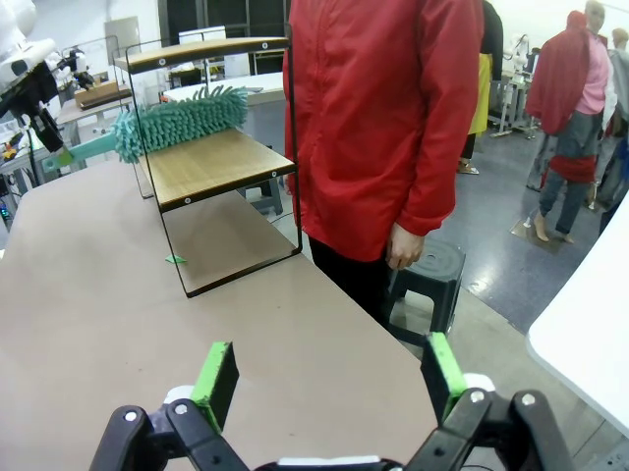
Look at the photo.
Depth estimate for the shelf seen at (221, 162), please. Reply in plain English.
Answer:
The shelf seen at (221, 162) appears at a camera distance of 524 millimeters.
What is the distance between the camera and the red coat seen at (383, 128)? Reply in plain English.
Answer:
Along the camera's viewing axis, the red coat seen at (383, 128) is 599 millimeters out.
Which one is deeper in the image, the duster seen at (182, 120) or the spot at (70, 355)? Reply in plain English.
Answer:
Depth comparison of the spot at (70, 355) and the duster seen at (182, 120): the farther is the duster seen at (182, 120).
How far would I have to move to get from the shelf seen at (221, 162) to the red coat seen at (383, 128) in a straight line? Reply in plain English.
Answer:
The 3D distance between the shelf seen at (221, 162) and the red coat seen at (383, 128) comes to 288 millimeters.
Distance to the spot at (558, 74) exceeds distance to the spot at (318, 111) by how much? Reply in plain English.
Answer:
The extra depth of the spot at (558, 74) over the spot at (318, 111) is 791 millimeters.
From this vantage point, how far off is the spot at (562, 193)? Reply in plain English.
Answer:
The camera is separated from the spot at (562, 193) by 2387 millimeters.
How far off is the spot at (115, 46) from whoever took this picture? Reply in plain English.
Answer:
The spot at (115, 46) appears at a camera distance of 4462 millimeters.
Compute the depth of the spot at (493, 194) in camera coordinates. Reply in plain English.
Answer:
Looking through the camera, the spot at (493, 194) is about 2521 millimeters away.
